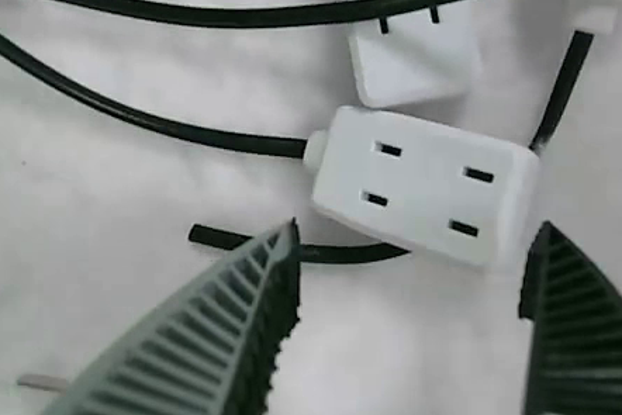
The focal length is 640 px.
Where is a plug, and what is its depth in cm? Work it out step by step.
Position in the image: (415, 183)
Edge pixels: (306, 157), (527, 212)
Size in the image = √((527 - 306)² + (212 - 157)²) = 228 px
Actual size ≈ 5.0 cm
Distance from the camera = focal length × actual size / size in the image = 640 × 5.0 / 228 = 14.0 cm
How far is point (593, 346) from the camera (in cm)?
9.4
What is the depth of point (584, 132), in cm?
15.2
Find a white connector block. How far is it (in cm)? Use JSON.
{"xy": [415, 56], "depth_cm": 13.4}
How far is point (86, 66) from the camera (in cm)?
15.6
